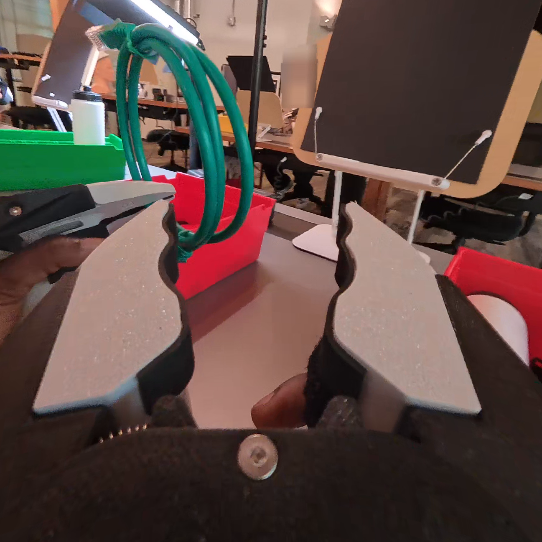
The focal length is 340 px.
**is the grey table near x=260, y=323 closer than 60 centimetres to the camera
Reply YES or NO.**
YES

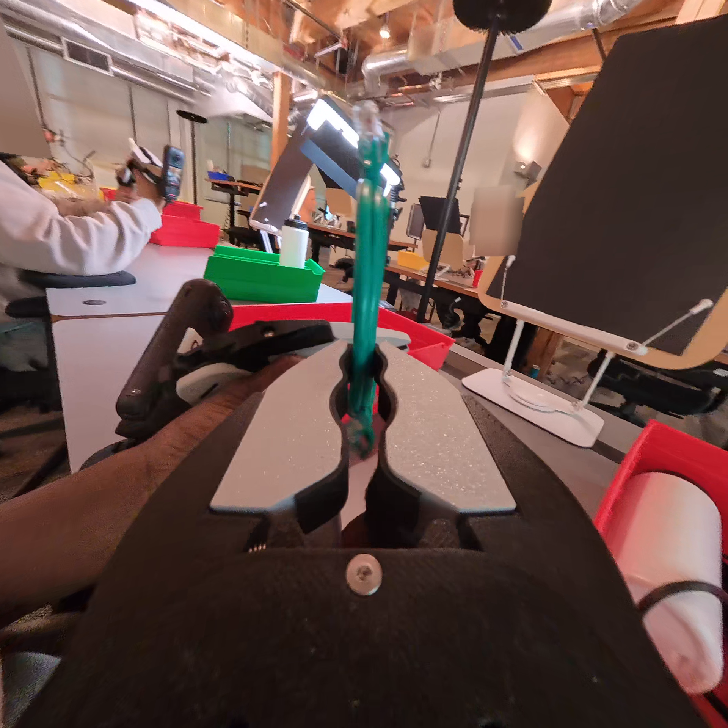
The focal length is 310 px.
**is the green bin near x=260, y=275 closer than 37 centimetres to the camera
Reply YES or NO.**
NO

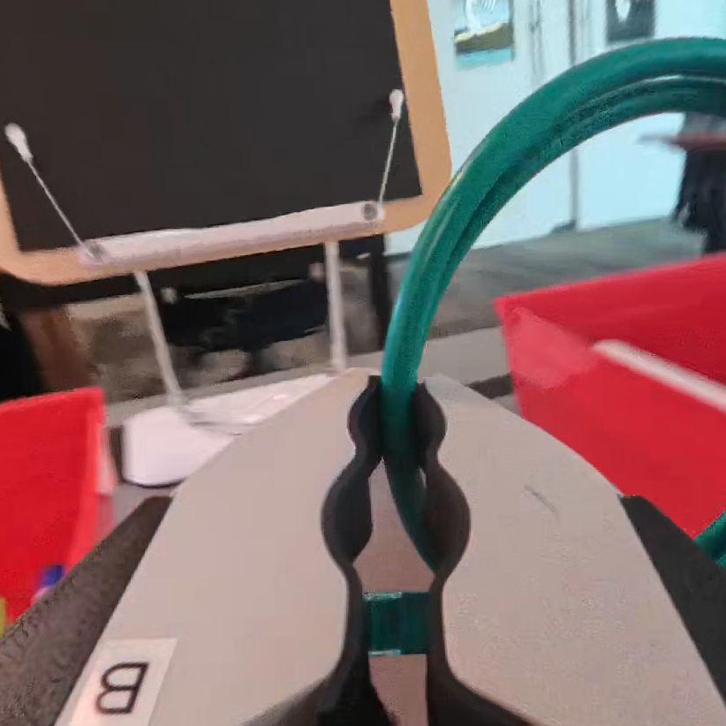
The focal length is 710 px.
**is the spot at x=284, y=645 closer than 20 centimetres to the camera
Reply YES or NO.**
YES

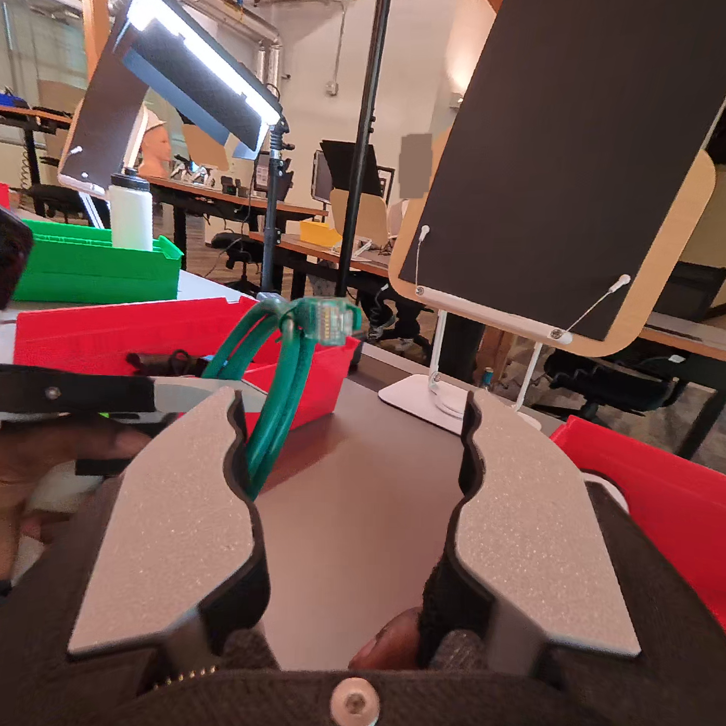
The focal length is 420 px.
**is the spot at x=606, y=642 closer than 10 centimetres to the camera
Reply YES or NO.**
YES

